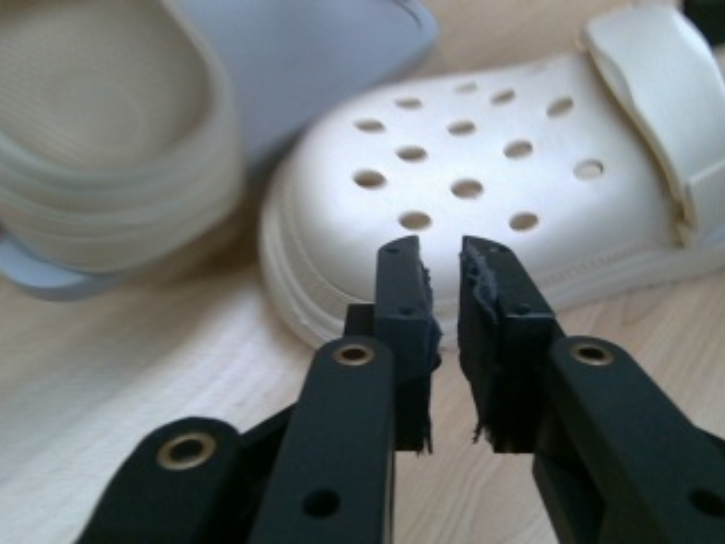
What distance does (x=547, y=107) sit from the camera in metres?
0.177

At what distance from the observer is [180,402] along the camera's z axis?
17.4cm

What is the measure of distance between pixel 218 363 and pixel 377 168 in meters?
0.091

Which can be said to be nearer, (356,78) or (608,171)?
(608,171)

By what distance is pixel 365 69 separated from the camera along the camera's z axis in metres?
0.250

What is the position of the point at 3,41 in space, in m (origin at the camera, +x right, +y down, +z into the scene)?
(-0.120, -0.077, 0.171)

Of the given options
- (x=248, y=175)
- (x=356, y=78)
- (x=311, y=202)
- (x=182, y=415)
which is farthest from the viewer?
(x=356, y=78)

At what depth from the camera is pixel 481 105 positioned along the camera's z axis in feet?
0.582

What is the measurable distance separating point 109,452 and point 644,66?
22.1 cm

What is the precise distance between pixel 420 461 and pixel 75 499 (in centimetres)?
11.2

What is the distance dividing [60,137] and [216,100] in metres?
0.053

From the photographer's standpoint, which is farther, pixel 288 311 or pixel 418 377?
pixel 288 311

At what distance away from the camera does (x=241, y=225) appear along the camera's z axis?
0.684 feet

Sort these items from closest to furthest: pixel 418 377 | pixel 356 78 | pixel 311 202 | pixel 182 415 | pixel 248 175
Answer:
pixel 418 377 < pixel 311 202 < pixel 182 415 < pixel 248 175 < pixel 356 78

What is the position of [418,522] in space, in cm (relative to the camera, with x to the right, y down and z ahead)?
(2.0, 8.8, 17.1)

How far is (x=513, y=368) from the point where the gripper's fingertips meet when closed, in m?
0.040

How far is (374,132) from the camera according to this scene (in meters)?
0.166

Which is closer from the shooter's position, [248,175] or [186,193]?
[186,193]

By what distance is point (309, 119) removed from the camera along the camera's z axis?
229 mm

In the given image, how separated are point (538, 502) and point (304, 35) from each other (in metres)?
0.239

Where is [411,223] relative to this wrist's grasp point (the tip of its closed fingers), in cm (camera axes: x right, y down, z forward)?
(-0.1, -1.7, 4.1)

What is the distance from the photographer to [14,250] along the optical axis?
176mm

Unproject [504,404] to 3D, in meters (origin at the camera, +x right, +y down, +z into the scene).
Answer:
(0.022, 0.021, 0.075)

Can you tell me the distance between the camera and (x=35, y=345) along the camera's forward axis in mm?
174

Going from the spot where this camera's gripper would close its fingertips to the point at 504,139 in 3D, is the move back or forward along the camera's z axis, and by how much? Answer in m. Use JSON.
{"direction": "forward", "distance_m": 0.059}

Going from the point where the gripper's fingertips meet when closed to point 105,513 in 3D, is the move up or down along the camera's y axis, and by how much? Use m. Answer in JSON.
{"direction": "down", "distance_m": 0.022}

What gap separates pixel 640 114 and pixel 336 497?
16.9 cm
